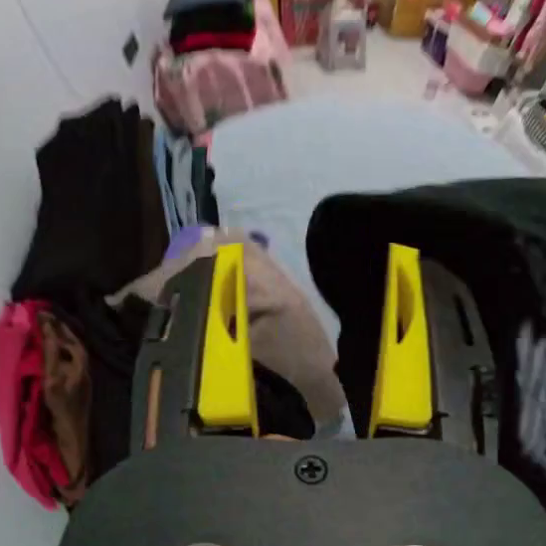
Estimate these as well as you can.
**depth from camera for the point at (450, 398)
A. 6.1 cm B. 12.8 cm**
A.

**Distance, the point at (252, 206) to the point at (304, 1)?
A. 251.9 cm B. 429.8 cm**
A.

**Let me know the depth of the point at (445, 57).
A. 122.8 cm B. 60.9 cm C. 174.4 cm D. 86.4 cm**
C.

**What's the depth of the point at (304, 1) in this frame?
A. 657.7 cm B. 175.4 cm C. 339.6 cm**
B.

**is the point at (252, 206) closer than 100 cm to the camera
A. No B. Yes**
B.

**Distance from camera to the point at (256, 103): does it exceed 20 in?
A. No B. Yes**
B.

